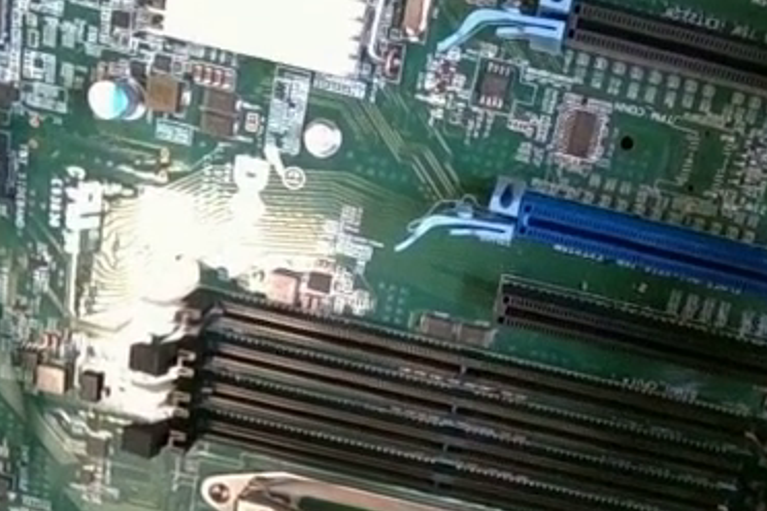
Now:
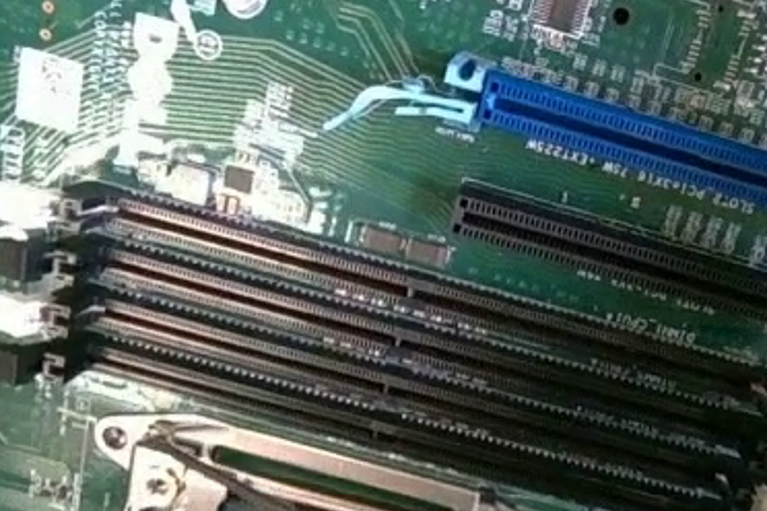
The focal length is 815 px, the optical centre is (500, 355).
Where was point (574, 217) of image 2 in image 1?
[595, 304]
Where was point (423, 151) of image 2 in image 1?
[471, 255]
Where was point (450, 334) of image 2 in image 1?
[495, 400]
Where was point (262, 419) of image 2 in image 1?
[343, 474]
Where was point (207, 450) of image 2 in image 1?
[295, 500]
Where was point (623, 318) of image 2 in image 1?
[637, 381]
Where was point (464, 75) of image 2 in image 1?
[505, 203]
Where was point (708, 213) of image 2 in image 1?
[703, 294]
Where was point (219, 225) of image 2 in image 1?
[305, 320]
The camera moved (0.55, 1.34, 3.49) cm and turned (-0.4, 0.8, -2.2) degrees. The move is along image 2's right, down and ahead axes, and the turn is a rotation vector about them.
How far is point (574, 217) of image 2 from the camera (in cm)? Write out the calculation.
In image 1: (595, 304)
Lens distortion: small
With the camera's turn undone = (595, 304) rotated by (0.4, -0.8, 2.2) degrees = (586, 302)
Disparity in y = 302 − 217 = 85 px
Pixels from centre = 302 − 355 = -53 px
Depth = (focal length × move down − pixels from centre × move ahead) / disparity = (815 × 1.34 − (-53) × 3.49) / 85 = (1092.1 − (-184.97)) / 85 = 1277.07 / 85 = 15.0 cm
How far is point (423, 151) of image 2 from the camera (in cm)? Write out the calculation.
In image 1: (471, 255)
Lens distortion: small
With the camera's turn undone = (471, 255) rotated by (0.4, -0.8, 2.2) degrees = (464, 248)
Disparity in y = 248 − 151 = 97 px
Pixels from centre = 248 − 355 = -107 px
Depth = (focal length × move down − pixels from centre × move ahead) / disparity = (815 × 1.34 − (-107) × 3.49) / 97 = (1092.1 − (-373.43)) / 97 = 1465.53 / 97 = 15.1 cm
